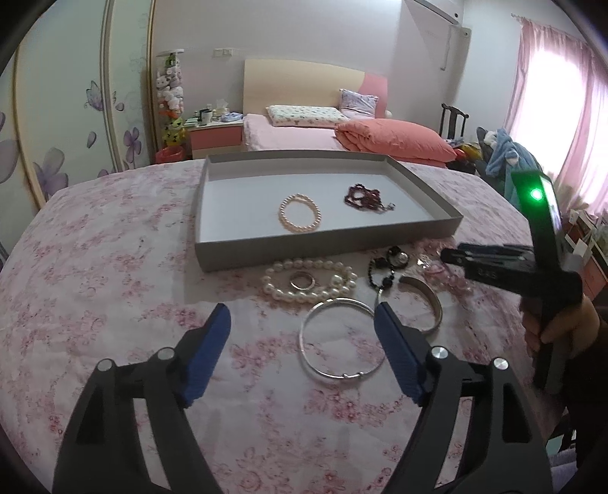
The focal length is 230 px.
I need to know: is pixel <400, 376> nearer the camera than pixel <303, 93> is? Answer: yes
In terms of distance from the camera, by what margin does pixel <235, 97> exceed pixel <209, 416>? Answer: Looks like 1660 millimeters.
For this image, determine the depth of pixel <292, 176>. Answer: 351 millimeters.
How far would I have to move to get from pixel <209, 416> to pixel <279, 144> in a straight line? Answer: That's roughly 1421 millimeters.
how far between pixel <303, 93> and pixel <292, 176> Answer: I get 2023 millimeters.
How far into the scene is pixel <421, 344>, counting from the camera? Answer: 76 millimeters, roughly.
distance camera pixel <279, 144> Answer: 1324 millimeters, roughly.
